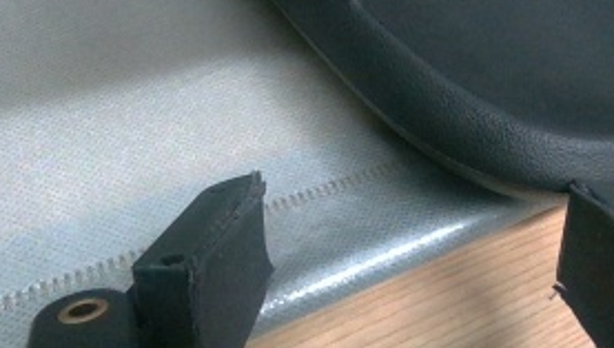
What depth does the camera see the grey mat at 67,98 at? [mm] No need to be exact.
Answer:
142 mm
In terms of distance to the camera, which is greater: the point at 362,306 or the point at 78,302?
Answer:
the point at 362,306
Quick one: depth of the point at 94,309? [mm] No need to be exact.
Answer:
67 mm
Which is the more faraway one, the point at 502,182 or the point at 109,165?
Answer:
the point at 109,165
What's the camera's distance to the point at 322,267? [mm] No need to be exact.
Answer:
110 mm
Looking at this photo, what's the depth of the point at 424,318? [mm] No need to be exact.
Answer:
109 mm
